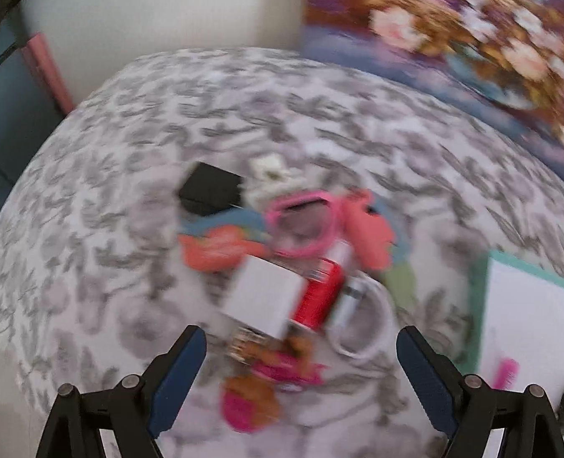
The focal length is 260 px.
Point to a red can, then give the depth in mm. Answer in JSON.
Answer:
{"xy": [320, 293], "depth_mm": 169}

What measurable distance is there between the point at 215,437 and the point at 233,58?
1.812 ft

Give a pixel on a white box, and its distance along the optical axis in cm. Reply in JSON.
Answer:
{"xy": [263, 297], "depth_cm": 15.1}

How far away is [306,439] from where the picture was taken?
13.7cm

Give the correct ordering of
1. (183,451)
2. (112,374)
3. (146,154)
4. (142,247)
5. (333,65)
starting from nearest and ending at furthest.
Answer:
1. (183,451)
2. (112,374)
3. (142,247)
4. (146,154)
5. (333,65)

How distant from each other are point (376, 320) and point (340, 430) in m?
0.090

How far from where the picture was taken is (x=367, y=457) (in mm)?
124

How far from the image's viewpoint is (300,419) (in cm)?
14.5

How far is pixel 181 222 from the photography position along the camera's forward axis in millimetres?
231

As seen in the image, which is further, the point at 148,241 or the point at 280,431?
the point at 148,241

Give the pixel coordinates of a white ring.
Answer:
(361, 318)

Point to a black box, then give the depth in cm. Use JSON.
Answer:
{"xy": [209, 189], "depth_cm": 21.3}

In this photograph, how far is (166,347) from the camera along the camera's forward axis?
6.95 inches

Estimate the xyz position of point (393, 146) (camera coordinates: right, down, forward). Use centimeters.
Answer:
(12.4, -9.7, 26.0)

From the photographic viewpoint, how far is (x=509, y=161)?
0.828 feet

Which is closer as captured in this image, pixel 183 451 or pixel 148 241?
pixel 183 451

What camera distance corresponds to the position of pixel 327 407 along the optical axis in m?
0.148

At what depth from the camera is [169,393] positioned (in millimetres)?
68

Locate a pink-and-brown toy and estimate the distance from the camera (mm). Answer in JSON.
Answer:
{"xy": [258, 389], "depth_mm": 135}

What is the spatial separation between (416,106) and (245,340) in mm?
363

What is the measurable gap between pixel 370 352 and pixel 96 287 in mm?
258

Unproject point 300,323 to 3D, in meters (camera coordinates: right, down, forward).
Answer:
(0.012, 0.062, 0.160)
